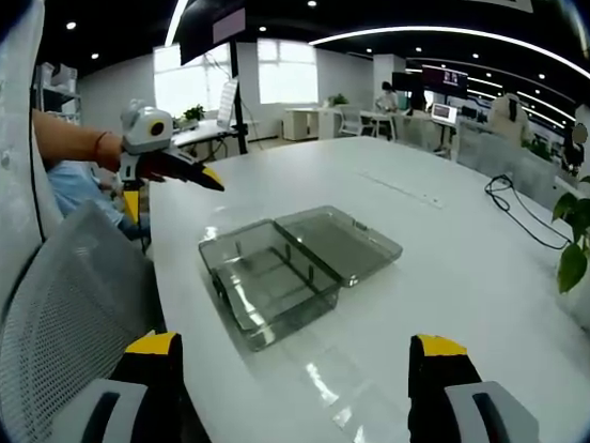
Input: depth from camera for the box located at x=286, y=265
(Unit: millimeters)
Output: 308mm
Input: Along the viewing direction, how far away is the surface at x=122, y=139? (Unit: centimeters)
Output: 25.8cm
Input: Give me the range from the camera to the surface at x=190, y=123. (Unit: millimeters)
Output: 2718mm
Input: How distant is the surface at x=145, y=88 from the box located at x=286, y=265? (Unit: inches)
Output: 206.8in
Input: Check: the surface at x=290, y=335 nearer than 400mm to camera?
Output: yes
